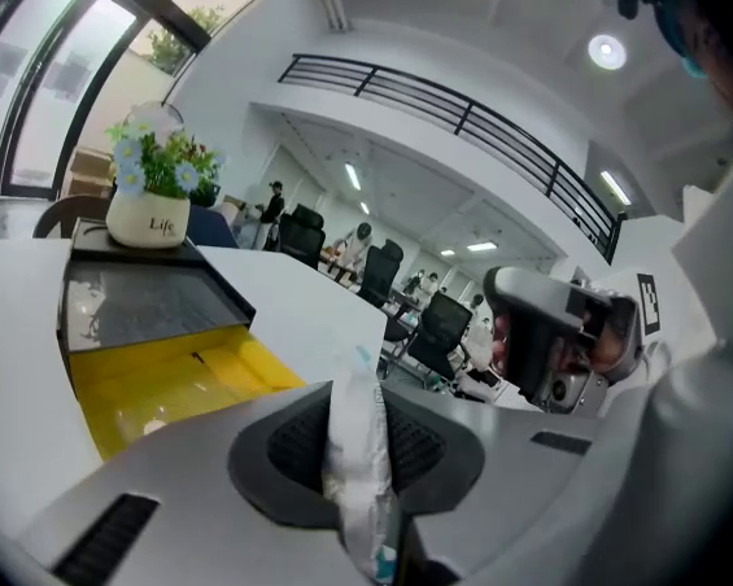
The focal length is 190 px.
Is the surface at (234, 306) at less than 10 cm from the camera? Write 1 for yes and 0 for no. 0
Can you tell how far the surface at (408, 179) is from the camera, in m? 3.300 m
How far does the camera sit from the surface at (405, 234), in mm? 5300 mm
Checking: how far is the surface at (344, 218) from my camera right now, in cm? 528.2 cm
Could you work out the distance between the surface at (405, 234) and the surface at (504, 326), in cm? 549.6 cm
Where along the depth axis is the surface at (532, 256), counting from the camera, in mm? 3214 mm
